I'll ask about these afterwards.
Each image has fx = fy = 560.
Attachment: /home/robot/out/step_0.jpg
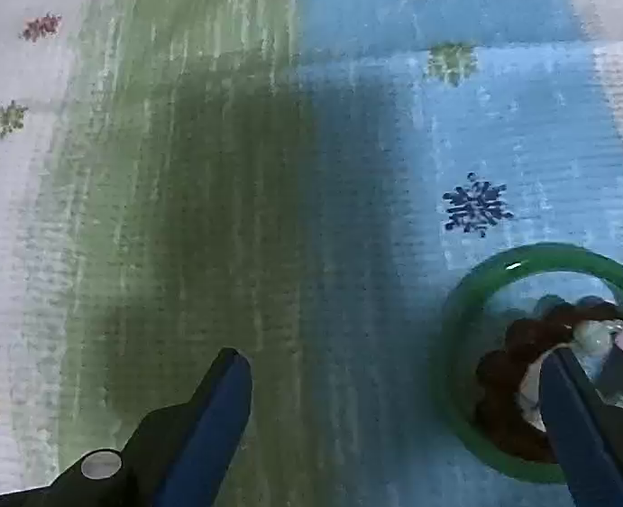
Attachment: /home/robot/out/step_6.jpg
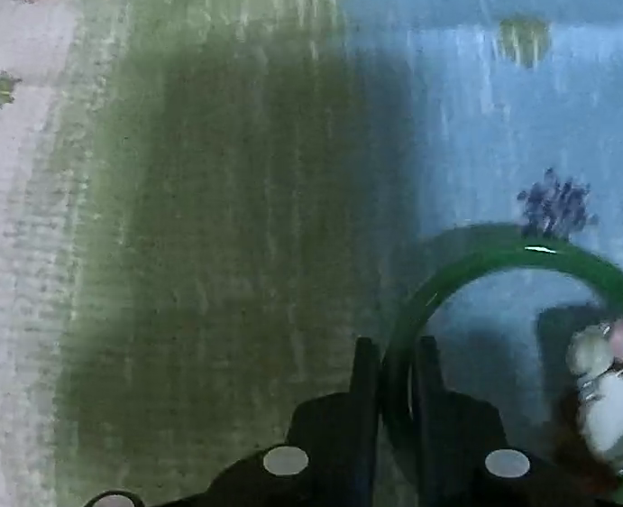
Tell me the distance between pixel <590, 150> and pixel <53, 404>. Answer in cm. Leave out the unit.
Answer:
17.0
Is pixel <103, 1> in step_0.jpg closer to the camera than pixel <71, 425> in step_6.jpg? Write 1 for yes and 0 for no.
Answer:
0
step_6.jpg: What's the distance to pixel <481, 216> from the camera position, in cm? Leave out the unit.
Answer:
14.4
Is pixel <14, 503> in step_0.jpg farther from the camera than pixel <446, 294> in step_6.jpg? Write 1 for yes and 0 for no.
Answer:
0
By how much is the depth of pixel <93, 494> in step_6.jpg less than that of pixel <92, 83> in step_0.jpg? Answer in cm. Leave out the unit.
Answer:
8.4
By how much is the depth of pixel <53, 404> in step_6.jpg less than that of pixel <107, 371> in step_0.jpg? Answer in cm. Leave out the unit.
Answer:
3.0
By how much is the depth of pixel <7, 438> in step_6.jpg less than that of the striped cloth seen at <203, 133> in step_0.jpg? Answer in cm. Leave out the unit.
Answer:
6.1
